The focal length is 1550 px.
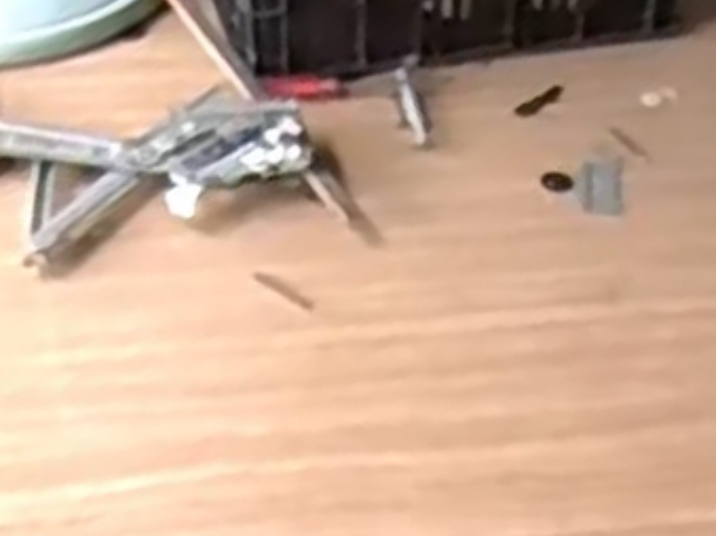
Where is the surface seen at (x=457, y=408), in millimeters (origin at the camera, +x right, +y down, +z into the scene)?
(79, 111, 1240)

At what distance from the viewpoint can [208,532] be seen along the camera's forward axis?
1113mm

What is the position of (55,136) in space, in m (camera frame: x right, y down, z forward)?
(-0.284, -0.125, 1.467)

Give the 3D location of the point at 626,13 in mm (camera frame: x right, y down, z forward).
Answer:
(289, -274, 1648)

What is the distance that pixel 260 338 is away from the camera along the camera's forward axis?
1279 millimetres

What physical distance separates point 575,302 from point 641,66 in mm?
402

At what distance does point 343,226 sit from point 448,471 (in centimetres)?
28.7

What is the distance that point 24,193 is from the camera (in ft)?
4.66

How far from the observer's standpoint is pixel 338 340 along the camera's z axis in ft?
4.21

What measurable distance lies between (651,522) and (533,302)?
0.866ft

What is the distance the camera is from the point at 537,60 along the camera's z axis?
1.62 m

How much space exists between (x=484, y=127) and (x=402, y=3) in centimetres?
17.1

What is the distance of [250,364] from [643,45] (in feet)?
2.17

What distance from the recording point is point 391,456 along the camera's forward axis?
1.19 m

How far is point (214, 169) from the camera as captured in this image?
141.1 centimetres

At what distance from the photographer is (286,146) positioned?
1417 millimetres

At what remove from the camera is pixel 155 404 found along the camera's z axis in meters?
1.21

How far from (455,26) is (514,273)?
1.165 ft
